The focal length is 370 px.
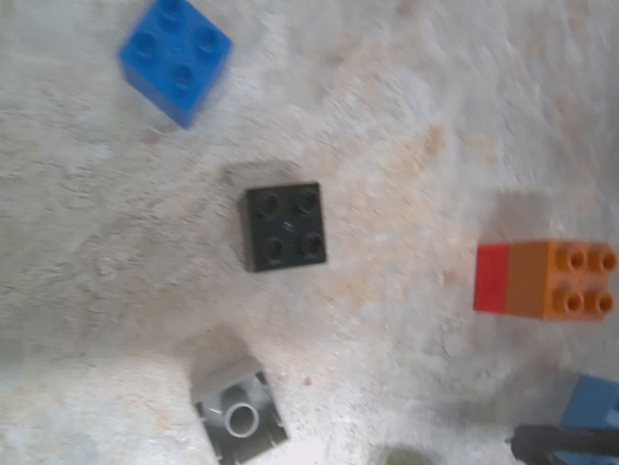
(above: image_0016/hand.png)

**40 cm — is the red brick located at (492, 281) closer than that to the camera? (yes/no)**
yes

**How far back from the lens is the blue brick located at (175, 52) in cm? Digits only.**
13.8

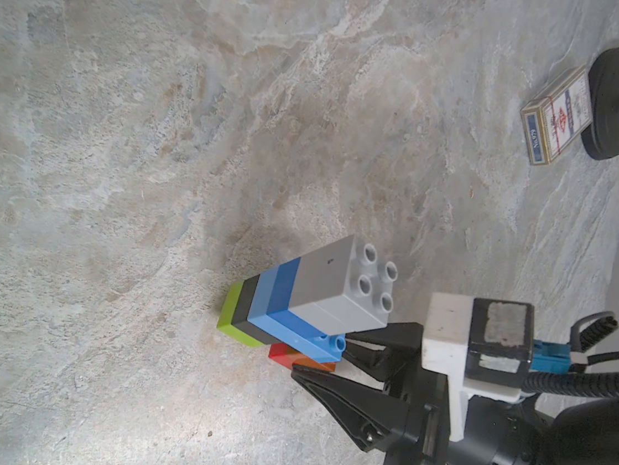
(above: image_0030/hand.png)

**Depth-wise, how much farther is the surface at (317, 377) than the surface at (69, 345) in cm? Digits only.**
4.1

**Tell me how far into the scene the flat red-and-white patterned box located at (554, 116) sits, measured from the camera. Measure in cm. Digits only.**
44.0

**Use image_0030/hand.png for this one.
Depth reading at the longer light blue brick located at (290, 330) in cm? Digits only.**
21.3

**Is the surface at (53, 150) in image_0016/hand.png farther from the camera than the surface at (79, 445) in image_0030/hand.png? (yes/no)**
no

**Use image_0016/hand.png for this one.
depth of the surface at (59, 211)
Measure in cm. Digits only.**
13.4

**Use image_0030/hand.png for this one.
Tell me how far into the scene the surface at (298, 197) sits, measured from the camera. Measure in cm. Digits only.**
28.6

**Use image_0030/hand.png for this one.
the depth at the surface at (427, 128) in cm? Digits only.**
36.0

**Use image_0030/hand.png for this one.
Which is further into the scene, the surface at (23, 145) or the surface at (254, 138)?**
surface at (254, 138)

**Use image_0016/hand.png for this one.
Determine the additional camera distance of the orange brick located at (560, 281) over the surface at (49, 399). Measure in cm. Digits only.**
3.9

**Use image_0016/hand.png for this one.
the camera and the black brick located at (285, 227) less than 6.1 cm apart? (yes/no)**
no

